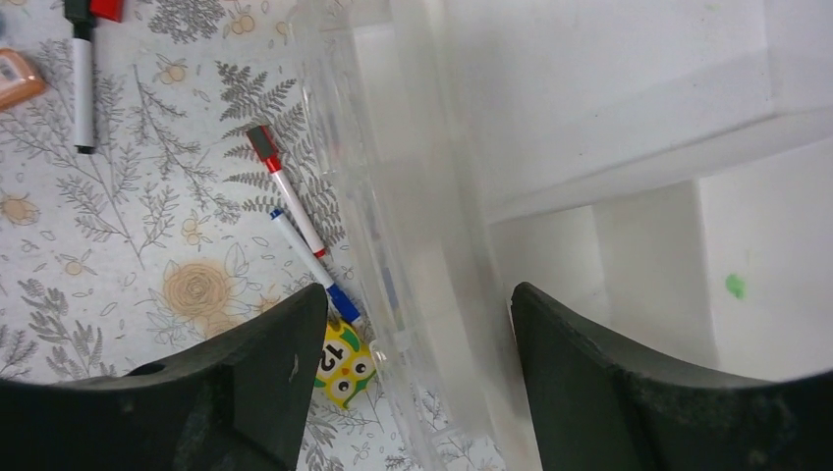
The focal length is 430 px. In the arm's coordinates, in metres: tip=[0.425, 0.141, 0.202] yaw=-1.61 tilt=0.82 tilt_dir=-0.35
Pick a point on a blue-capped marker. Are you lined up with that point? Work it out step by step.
Blue-capped marker: pixel (342, 303)
Where the gripper would land if it went straight down: (345, 240)
Error right in the image: about -0.005 m
Error up in the image: about -0.049 m
Image right, in the arm's axes = (cos(yaw), sin(yaw)) = (cos(-1.61), sin(-1.61)) = (-0.039, -0.999)
Image up, in the arm's axes = (-sin(yaw), cos(yaw)) = (0.999, -0.039)
Move = error right * image right + error up * image up = -0.005 * (-0.039, -0.999) + (-0.049) * (0.999, -0.039) = (-0.049, 0.007) m
Goal = tip + move = (0.425, 0.141) + (-0.049, 0.007) = (0.376, 0.148) m
Distance to move = sqrt((-0.049)^2 + 0.007^2) = 0.049 m
Lined up (within 0.02 m)? 0.049 >= 0.02, so no
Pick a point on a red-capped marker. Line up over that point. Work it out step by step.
Red-capped marker: pixel (264, 146)
Where the gripper would land if it went straight down: (345, 240)
Error right in the image: about -0.057 m
Error up in the image: about 0.071 m
Image right, in the arm's axes = (cos(yaw), sin(yaw)) = (cos(-1.61), sin(-1.61)) = (-0.039, -0.999)
Image up, in the arm's axes = (-sin(yaw), cos(yaw)) = (0.999, -0.039)
Move = error right * image right + error up * image up = -0.057 * (-0.039, -0.999) + 0.071 * (0.999, -0.039) = (0.073, 0.054) m
Goal = tip + move = (0.425, 0.141) + (0.073, 0.054) = (0.498, 0.195) m
Distance to move = sqrt(0.073^2 + 0.054^2) = 0.091 m
Lined up to begin with (within 0.02 m)? 0.091 >= 0.02, so no
